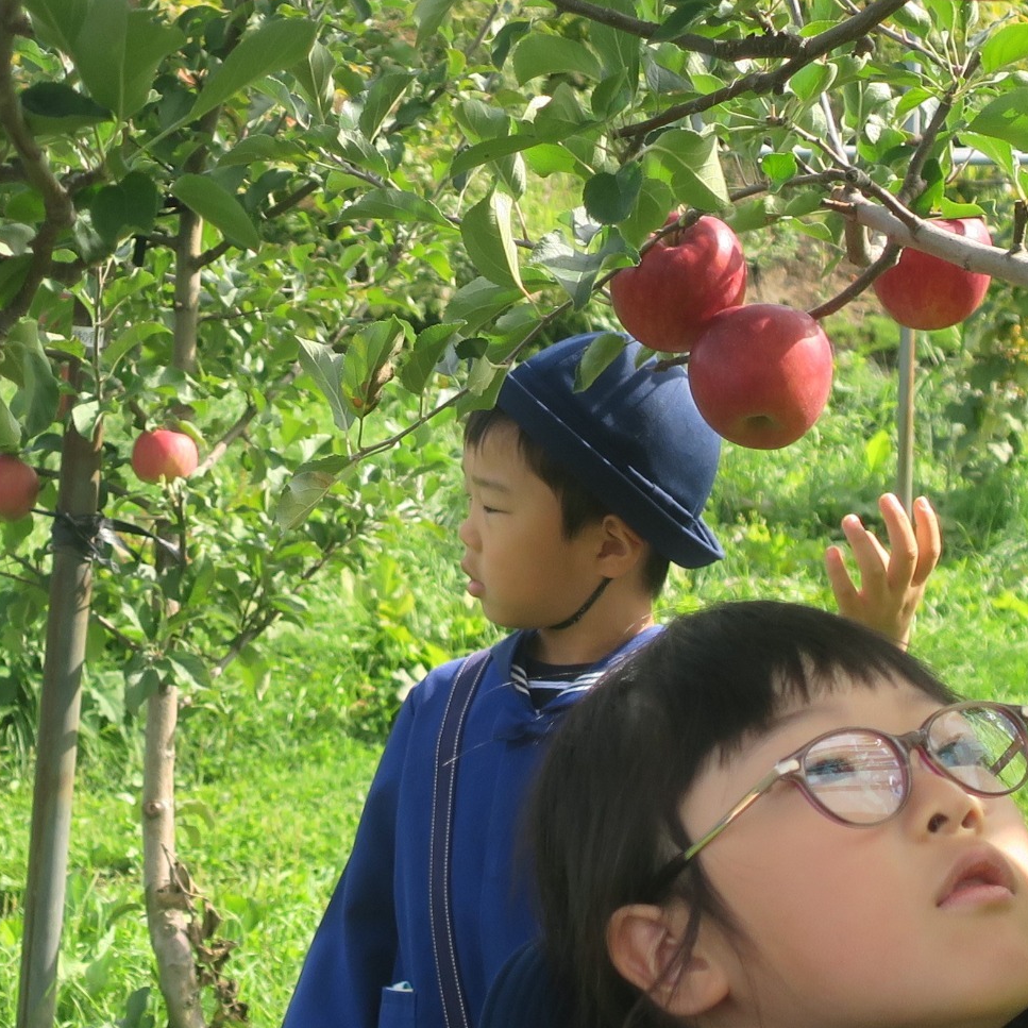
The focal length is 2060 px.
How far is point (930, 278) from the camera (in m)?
1.93
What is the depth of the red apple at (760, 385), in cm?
164.7
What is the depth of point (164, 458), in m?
2.74
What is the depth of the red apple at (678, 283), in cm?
166.4
